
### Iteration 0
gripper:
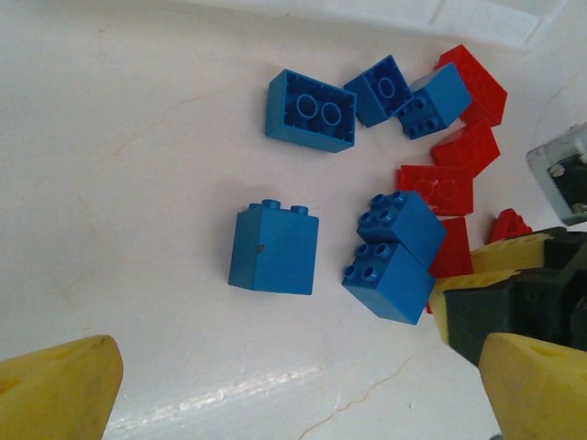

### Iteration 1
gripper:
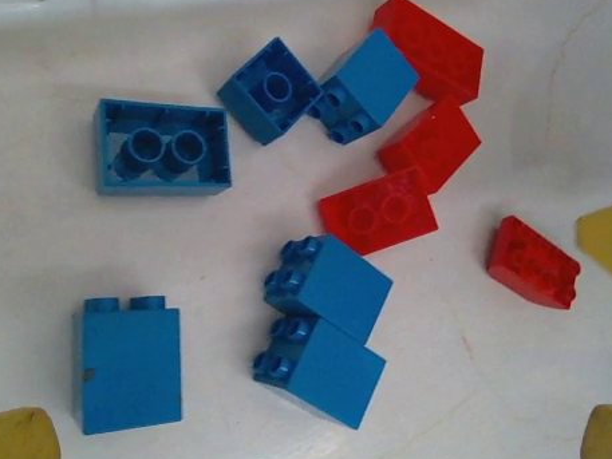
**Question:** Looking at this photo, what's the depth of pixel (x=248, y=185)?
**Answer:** Looks like 236 mm.

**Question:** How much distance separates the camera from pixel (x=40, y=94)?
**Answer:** The camera is 198 mm from pixel (x=40, y=94).

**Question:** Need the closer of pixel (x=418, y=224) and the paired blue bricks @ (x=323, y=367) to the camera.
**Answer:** The paired blue bricks @ (x=323, y=367) is closer.

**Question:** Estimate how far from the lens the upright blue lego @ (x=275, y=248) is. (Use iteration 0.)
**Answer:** Roughly 166 mm.

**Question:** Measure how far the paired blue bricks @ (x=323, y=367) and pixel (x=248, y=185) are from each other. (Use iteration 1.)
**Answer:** Looks like 86 mm.

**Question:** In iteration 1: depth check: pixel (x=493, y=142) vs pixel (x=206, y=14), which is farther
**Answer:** I think pixel (x=493, y=142).

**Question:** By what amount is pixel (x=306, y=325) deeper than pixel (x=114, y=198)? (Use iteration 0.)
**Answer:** Around 46 mm, I think.

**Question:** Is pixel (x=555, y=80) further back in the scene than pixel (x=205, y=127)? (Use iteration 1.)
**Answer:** Yes

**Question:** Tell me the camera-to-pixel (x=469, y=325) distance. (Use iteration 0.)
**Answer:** Estimated at 196 mm.

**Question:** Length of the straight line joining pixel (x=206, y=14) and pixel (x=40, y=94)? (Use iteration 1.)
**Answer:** I'd say 82 mm.

